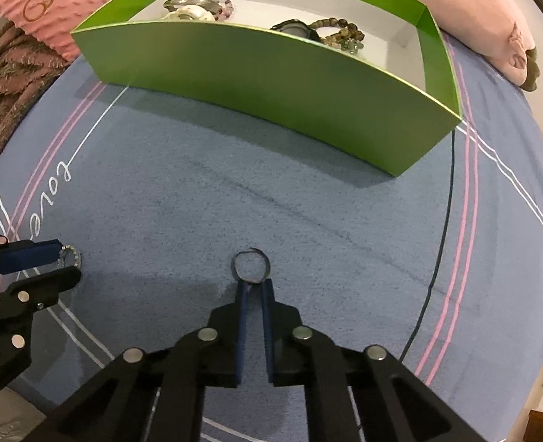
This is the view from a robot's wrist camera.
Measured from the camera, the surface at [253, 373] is 11.7 cm away.
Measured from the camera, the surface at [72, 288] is 11.9 cm away.
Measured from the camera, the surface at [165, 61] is 12.2 cm away.
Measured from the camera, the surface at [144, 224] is 13.4 cm away.
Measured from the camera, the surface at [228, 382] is 6.1 cm away.
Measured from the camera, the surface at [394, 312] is 13.0 cm away.
